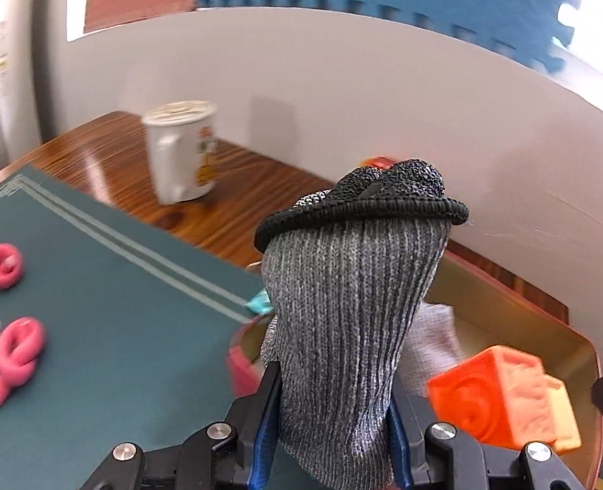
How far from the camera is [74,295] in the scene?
0.243m

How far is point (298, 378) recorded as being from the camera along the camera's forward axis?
84 millimetres

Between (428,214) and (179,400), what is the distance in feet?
0.645

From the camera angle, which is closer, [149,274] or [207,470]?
[207,470]

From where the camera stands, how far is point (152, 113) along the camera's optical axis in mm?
320

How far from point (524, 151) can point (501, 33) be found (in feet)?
0.447

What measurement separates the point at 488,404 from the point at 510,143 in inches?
10.43

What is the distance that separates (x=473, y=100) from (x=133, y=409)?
15.62 inches

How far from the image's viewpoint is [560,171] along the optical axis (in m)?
0.243

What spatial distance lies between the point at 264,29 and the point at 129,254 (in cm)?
33.0

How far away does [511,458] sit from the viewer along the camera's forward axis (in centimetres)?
5.6

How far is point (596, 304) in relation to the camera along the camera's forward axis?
26.1 cm

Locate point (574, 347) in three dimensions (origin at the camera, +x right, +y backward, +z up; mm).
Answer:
(232, -191, -80)

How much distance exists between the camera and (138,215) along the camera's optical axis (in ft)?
1.117

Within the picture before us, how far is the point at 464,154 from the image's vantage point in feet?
1.001

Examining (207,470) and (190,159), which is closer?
(207,470)

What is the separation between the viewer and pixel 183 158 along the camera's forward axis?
0.324 metres

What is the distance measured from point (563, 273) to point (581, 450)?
0.720 ft

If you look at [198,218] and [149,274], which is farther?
[198,218]

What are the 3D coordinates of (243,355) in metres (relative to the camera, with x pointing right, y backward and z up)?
(-0.030, -0.156, -0.056)

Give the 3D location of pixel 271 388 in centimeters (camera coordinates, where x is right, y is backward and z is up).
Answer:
(-1.0, -9.1, -4.3)

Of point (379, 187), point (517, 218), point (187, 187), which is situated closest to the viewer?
point (379, 187)

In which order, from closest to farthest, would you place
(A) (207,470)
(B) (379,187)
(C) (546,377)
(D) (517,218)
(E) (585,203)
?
1. (A) (207,470)
2. (B) (379,187)
3. (C) (546,377)
4. (E) (585,203)
5. (D) (517,218)
